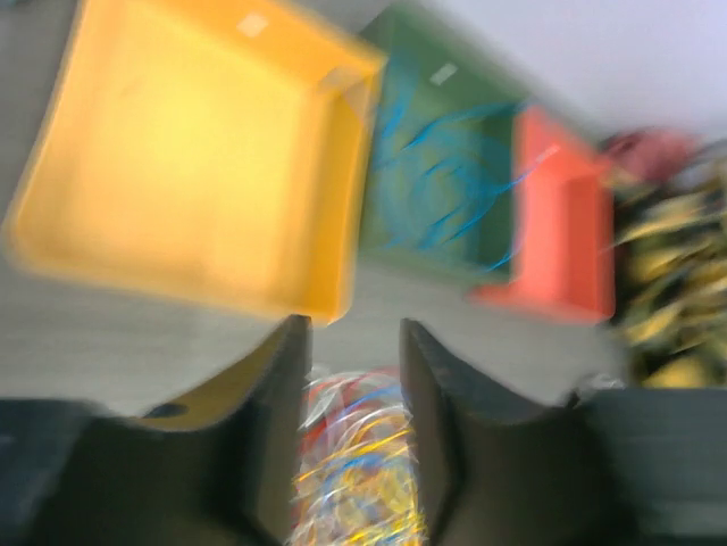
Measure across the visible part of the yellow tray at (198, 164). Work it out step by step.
Real span ~ 19.5 cm
Opposite edges: (46, 116), (362, 175)
Span in the image = sqrt((362 - 46)**2 + (175 - 116)**2) = 321 px
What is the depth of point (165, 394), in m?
0.277
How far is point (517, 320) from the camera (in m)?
0.520
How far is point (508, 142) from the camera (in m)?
0.459
